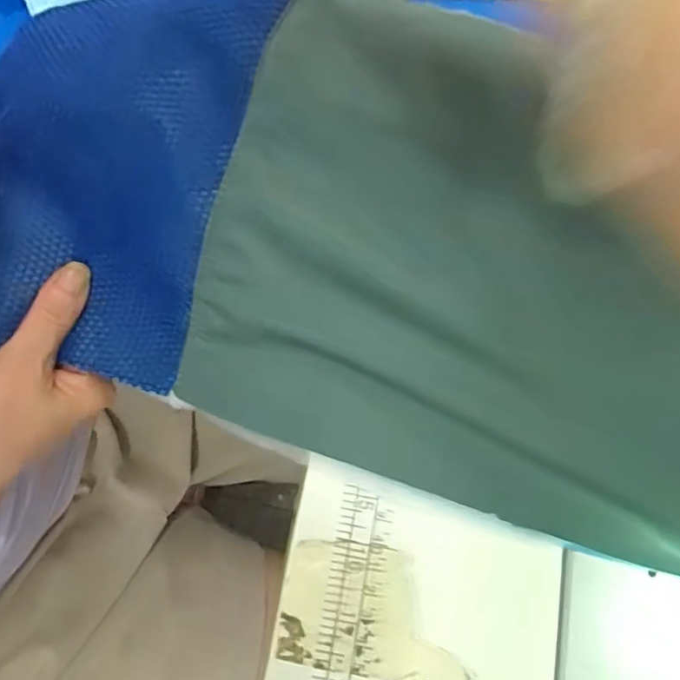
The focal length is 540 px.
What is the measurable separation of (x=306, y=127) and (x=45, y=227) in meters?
0.14

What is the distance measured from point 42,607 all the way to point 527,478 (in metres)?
0.33

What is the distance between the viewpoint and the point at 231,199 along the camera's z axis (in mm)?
245

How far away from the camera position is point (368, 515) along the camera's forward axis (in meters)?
0.24

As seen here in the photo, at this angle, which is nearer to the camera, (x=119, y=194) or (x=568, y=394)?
(x=568, y=394)

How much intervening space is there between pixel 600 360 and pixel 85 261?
24.2 cm

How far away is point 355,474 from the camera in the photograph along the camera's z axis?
0.24 m

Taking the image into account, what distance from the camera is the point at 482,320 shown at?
0.21 meters

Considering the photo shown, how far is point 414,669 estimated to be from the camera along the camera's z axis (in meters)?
0.22

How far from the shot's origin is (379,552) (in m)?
0.24

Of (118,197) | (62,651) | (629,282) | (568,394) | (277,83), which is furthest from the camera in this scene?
(62,651)

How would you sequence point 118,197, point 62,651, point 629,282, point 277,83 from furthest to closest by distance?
point 62,651, point 118,197, point 277,83, point 629,282

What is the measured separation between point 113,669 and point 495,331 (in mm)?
342

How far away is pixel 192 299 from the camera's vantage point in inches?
10.35

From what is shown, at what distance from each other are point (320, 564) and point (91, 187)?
0.21 meters

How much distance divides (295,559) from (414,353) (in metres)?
0.10

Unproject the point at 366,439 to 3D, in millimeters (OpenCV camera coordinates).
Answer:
(12, 46, 245)

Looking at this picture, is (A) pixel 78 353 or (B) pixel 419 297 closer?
(B) pixel 419 297

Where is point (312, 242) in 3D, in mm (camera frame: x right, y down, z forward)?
(-12, -42, 233)

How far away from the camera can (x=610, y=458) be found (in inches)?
8.66

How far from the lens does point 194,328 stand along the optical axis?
0.876 feet

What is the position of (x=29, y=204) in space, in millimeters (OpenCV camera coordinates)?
(-153, -67, 265)

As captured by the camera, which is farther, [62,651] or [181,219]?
[62,651]
